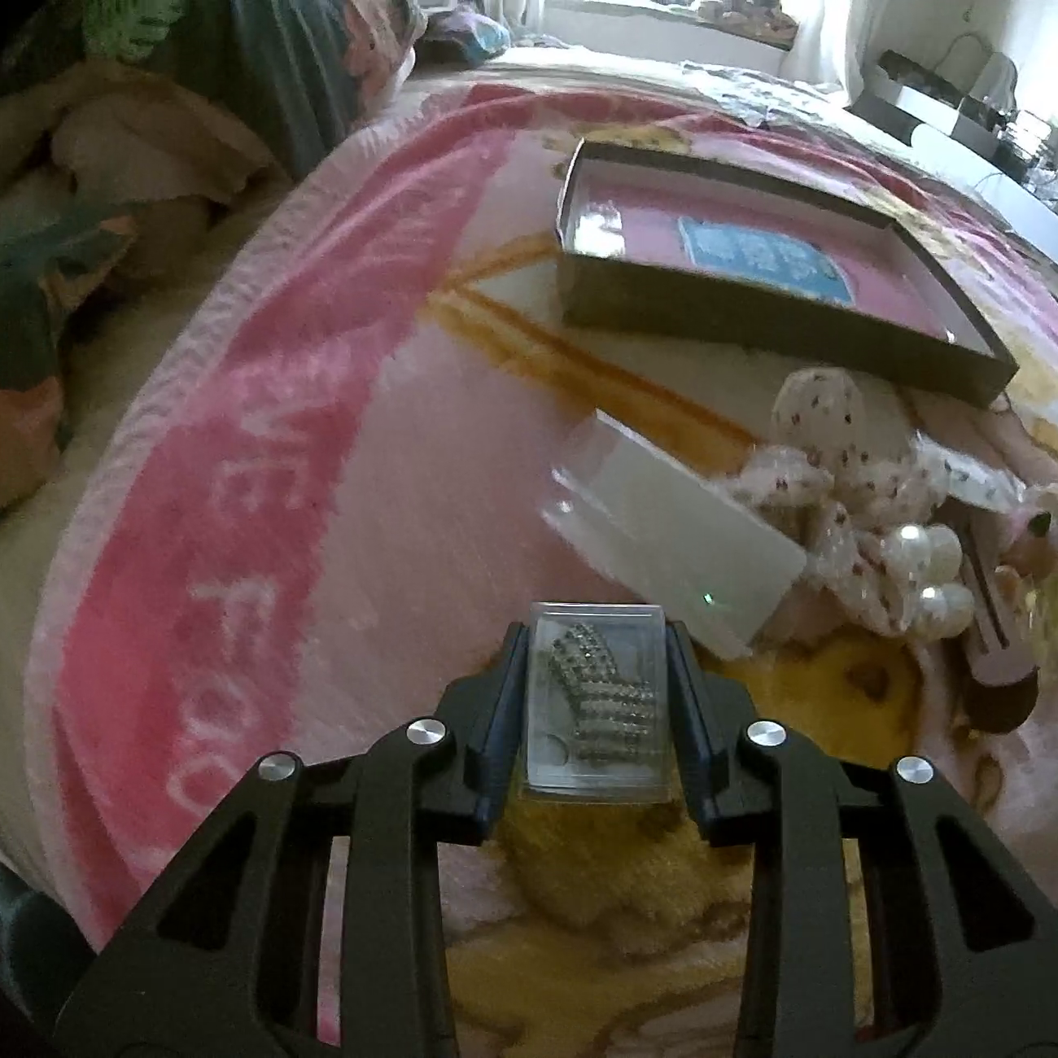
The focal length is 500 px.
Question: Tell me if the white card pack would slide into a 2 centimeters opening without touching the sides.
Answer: no

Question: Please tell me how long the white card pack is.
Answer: 8.2 centimeters

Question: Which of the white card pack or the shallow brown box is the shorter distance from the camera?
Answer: the white card pack

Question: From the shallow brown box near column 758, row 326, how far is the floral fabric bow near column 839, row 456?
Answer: 9.4 centimeters

